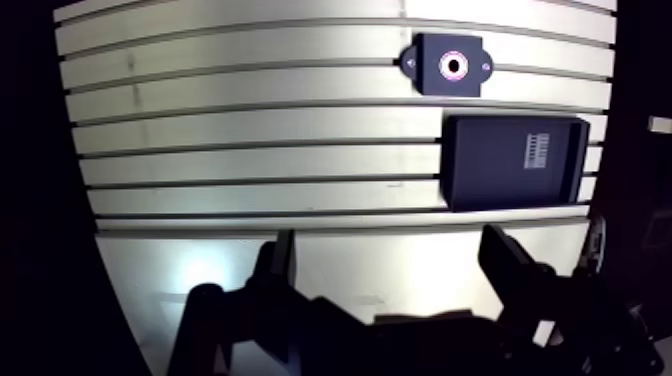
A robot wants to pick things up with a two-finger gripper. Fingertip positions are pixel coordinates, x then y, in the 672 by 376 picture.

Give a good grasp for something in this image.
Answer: [[438, 99], [439, 26]]

